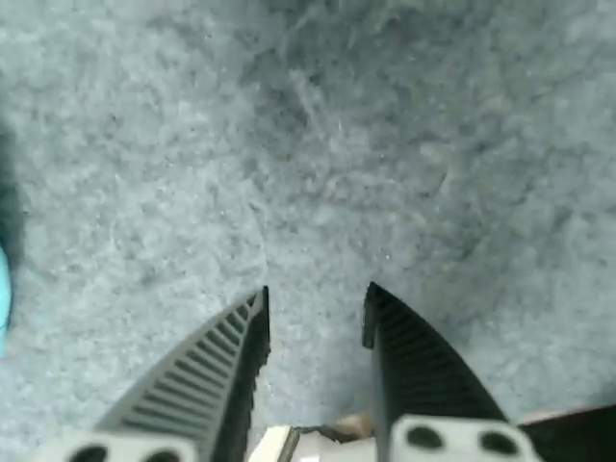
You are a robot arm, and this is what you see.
Question: Please report the distance between the lens and point (301, 180). Give it in cm.
Answer: 15.5 cm

Question: I'm trying to tell which is farther from the camera, point (158, 237) or point (452, 310).
Answer: point (452, 310)

Question: Now find how far point (158, 237) is from point (452, 310). Give it in cm.
Answer: 12.7 cm

Question: What is the Euclidean distance between point (301, 180) and point (161, 292)? Give it in cm.
Answer: 7.6 cm

Question: Tell me: point (184, 212) or point (79, 73), which is nearer the camera?
Answer: point (79, 73)

Question: Where along the depth axis is point (571, 265), counting from the camera? Give it in cm.
Answer: 17.9 cm

